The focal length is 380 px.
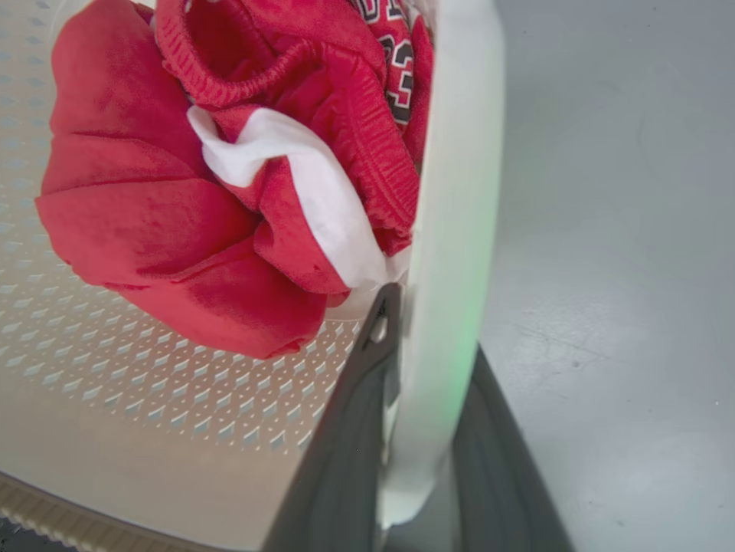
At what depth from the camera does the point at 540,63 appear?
20.8 cm

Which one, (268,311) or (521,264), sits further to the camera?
(521,264)

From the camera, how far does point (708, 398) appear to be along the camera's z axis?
0.779 feet

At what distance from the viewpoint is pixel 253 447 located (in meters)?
0.190

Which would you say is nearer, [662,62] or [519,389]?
[662,62]

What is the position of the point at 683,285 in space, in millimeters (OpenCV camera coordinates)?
(204, 6, 222)

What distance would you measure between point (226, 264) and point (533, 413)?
0.252 metres

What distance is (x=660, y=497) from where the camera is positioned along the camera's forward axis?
27.3cm

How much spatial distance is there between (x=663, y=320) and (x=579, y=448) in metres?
0.121

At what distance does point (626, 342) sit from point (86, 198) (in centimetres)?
31.0

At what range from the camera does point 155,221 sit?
0.509 ft

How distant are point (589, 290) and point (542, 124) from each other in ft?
0.372

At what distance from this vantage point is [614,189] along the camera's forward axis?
21.8cm

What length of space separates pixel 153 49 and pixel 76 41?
0.029 metres

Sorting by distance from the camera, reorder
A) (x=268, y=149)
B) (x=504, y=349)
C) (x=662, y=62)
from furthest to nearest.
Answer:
(x=504, y=349)
(x=662, y=62)
(x=268, y=149)

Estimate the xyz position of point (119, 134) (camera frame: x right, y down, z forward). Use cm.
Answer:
(-9.8, -5.6, 15.8)

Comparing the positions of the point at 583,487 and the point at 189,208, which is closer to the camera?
the point at 189,208

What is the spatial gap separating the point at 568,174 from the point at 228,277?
20.2cm

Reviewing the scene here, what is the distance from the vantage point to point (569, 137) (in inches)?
8.51

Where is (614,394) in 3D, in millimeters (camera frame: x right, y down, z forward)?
(181, 87, 261)

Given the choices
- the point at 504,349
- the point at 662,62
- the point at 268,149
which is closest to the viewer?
the point at 268,149

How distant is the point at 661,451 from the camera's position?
0.260 meters

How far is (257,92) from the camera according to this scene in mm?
158
